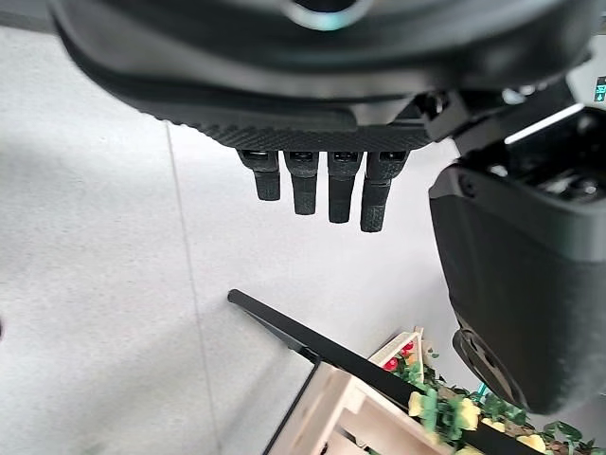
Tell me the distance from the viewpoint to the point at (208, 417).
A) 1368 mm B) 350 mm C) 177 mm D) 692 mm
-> D)
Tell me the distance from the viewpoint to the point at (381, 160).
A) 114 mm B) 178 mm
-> A)
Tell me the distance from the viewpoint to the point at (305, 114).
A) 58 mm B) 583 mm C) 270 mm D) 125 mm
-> A)
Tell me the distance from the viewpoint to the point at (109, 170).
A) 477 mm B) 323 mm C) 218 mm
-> A)
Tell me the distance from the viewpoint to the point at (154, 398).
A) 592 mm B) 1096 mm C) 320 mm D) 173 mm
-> A)
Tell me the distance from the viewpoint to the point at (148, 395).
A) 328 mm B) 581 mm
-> B)
